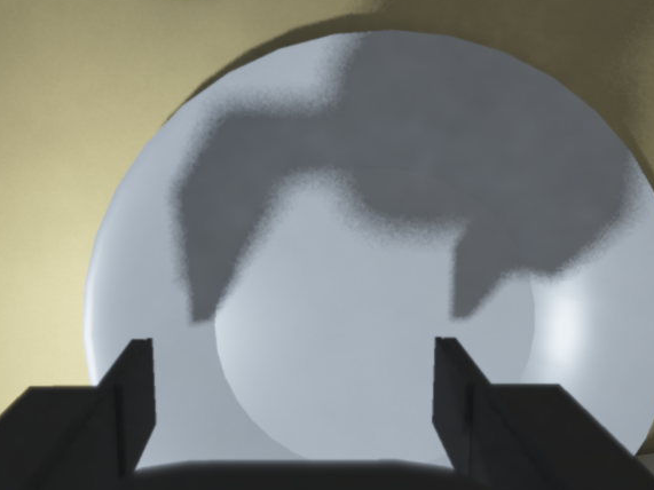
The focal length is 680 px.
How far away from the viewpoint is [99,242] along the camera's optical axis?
0.632 ft

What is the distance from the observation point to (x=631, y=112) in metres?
0.206

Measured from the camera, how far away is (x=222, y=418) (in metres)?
0.215

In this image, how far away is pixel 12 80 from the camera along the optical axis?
196 millimetres

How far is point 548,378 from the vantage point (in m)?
0.216

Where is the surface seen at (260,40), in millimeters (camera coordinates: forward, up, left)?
(197, 59, 19)

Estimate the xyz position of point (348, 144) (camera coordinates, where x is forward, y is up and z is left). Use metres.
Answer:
(0.197, 0.029, -0.006)

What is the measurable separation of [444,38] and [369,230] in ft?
0.193

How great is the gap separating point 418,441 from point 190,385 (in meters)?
0.076

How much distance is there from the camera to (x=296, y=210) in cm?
20.4

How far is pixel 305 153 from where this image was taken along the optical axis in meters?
0.196

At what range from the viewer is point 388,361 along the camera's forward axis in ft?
0.707
